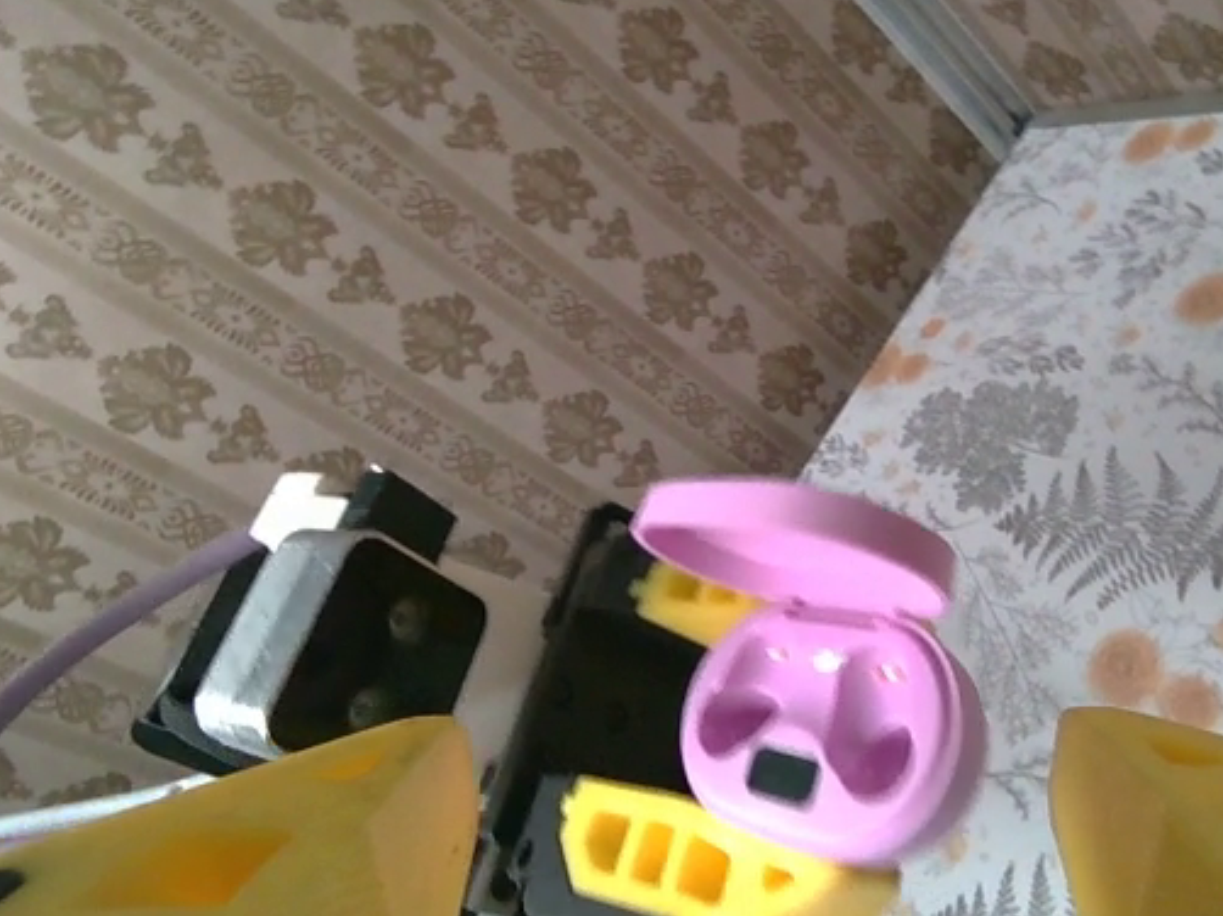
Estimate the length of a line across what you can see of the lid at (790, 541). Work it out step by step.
Real size ≈ 5.4 cm
Edges: (638, 516), (952, 569)
Size in pixels = √((952 − 638)² + (569 − 516)²) = 318 px
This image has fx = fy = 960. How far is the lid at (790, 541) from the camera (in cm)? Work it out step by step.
Distance from the camera = focal length × real size / size in pixels = 960 × 5.4 / 318 = 16.3 cm
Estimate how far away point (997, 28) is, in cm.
82.0
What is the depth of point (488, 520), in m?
0.769
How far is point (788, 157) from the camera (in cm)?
82.9
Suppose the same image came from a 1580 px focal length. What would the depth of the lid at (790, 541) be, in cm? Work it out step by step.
Distance from the camera = focal length × real size / size in pixels = 1580 × 5.4 / 318 = 26.8 cm
